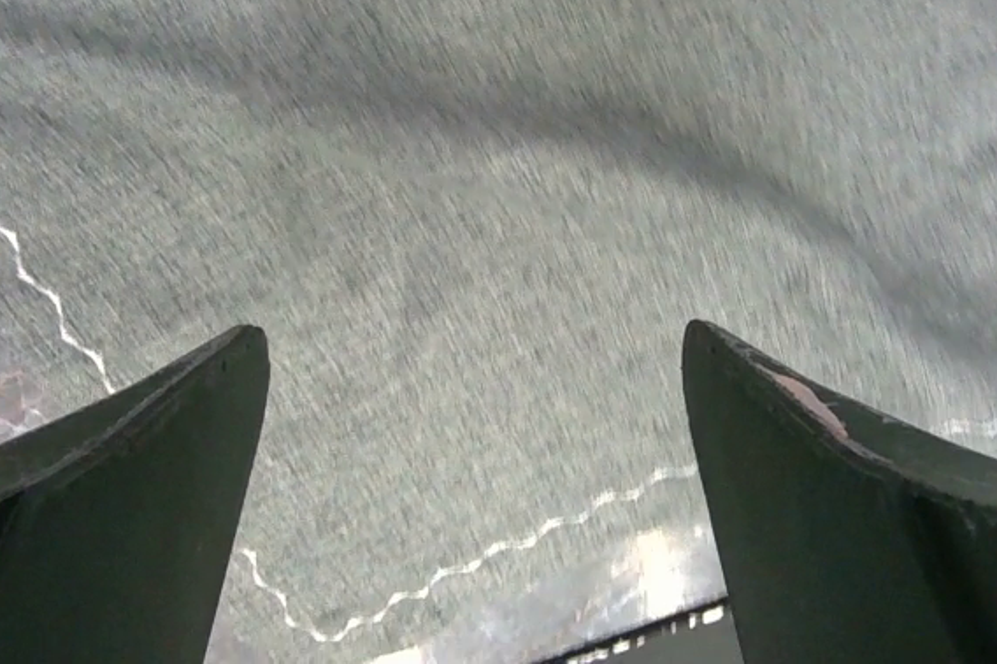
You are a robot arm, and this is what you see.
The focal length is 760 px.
fingertips to the cloth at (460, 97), forward component along the approach axis only (centimeters)?
10 centimetres

